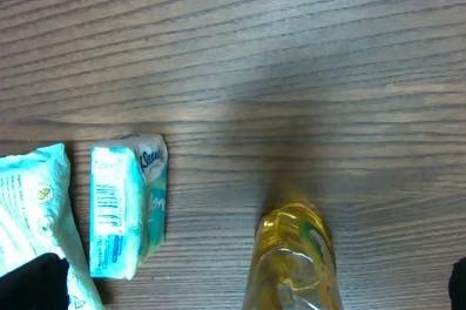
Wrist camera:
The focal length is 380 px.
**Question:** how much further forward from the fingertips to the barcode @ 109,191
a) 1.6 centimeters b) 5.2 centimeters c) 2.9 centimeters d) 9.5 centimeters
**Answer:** d

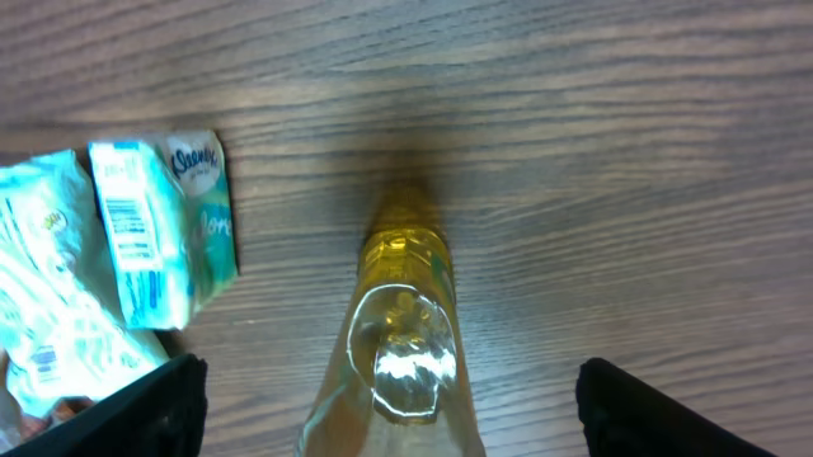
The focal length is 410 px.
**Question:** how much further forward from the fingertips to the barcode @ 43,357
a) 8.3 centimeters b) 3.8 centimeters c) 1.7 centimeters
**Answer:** a

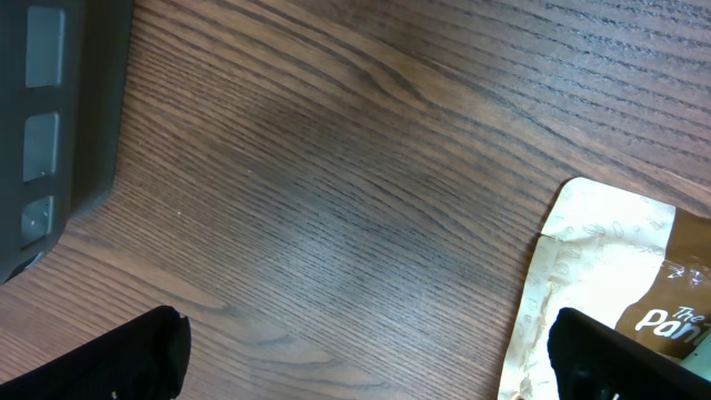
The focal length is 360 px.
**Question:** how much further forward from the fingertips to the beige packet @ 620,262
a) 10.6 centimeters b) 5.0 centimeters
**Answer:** b

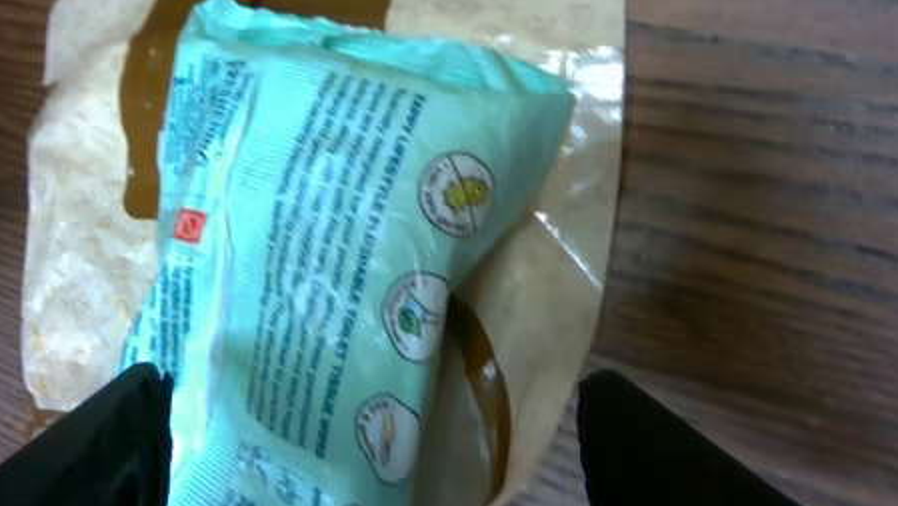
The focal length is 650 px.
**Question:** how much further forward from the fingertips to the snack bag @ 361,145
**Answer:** 2.0 centimeters

